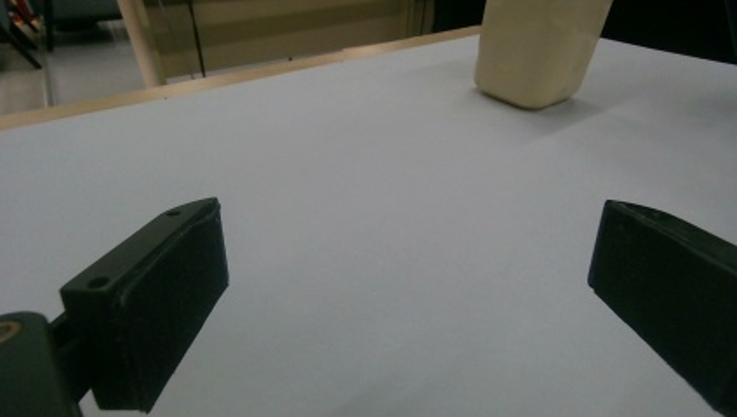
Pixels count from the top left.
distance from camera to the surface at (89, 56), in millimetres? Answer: Depth: 2544 millimetres.
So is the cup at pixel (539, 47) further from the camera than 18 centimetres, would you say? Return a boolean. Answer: true
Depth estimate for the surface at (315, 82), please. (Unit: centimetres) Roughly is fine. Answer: The surface at (315, 82) sits about 40 centimetres away.
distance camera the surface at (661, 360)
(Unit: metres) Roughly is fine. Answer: 0.15 metres.
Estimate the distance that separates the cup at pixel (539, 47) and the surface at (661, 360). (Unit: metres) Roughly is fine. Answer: Around 0.25 metres, point to point.
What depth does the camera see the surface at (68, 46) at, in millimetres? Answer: Maybe 2719 millimetres.
